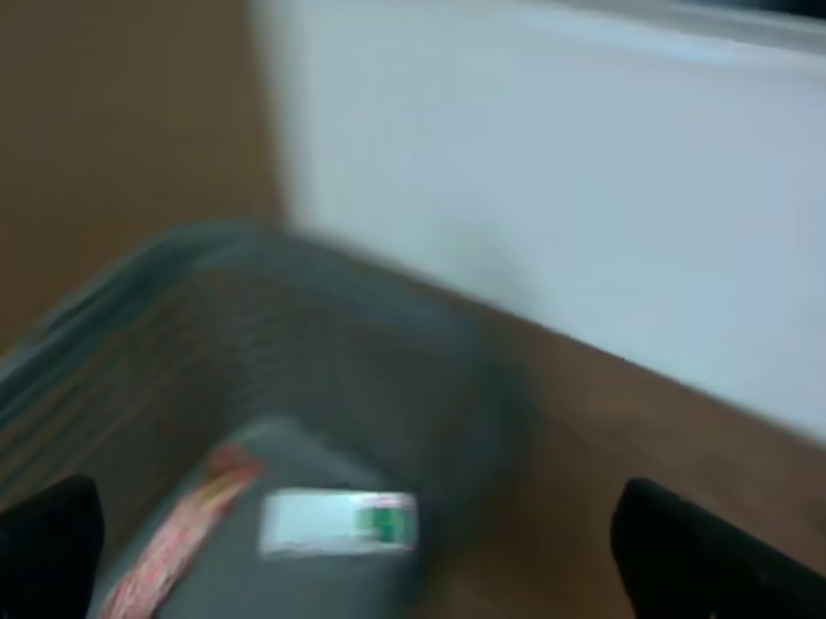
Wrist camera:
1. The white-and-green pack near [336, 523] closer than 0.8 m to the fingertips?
yep
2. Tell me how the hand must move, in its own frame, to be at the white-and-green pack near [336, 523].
0.016 m left, 0.328 m down, 0.302 m forward
